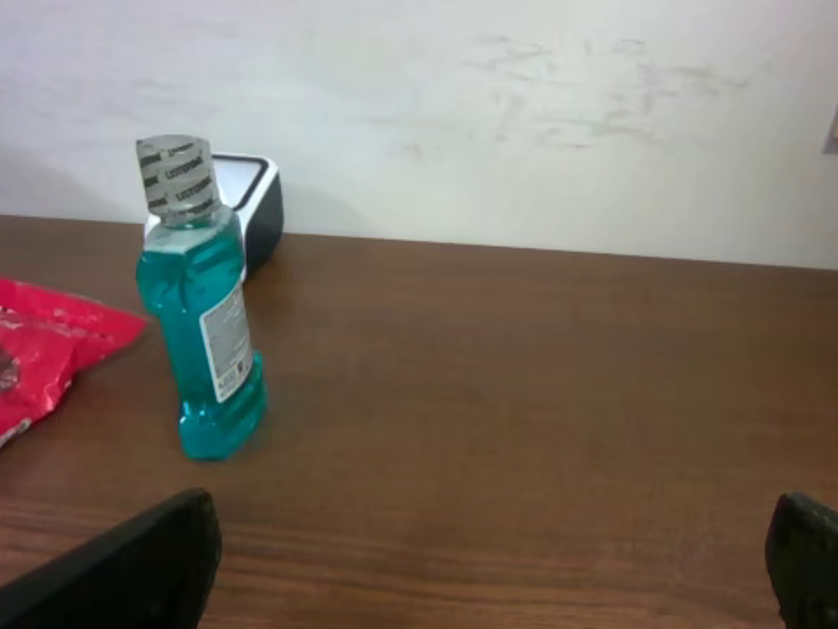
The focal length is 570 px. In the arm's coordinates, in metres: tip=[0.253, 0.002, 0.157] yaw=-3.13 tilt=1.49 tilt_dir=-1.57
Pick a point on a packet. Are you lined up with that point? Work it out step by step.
Packet: pixel (16, 346)
Where the gripper would land if lowered vertically: below the picture
Error right in the picture ≈ -0.292 m
Error up in the picture ≈ 0.229 m
Picture right, in the arm's axes = (cos(yaw), sin(yaw)) = (cos(-3.13), sin(-3.13)) = (-1.000, -0.012)
Picture up, in the arm's axes = (-sin(yaw), cos(yaw)) = (0.012, -1.000)
Move = error right * picture right + error up * picture up = -0.292 * (-1.000, -0.012) + 0.229 * (0.012, -1.000) = (0.295, -0.225) m
Goal = tip + move = (0.253, 0.002) + (0.295, -0.225) = (0.548, -0.223) m
Length of the move = sqrt(0.295^2 + (-0.225)^2) = 0.371 m
Lined up (within 0.02 m)? 0.371 >= 0.02, so no
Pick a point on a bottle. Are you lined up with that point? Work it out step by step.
Bottle: pixel (191, 261)
Where the gripper would land if lowered vertically: below the picture
Error right in the picture ≈ -0.143 m
Error up in the picture ≈ 0.182 m
Picture right, in the arm's axes = (cos(yaw), sin(yaw)) = (cos(-3.13), sin(-3.13)) = (-1.000, -0.012)
Picture up, in the arm's axes = (-sin(yaw), cos(yaw)) = (0.012, -1.000)
Move = error right * picture right + error up * picture up = -0.143 * (-1.000, -0.012) + 0.182 * (0.012, -1.000) = (0.145, -0.180) m
Goal = tip + move = (0.253, 0.002) + (0.145, -0.180) = (0.398, -0.178) m
Length of the move = sqrt(0.145^2 + (-0.180)^2) = 0.231 m
Lined up (within 0.02 m)? 0.231 >= 0.02, so no
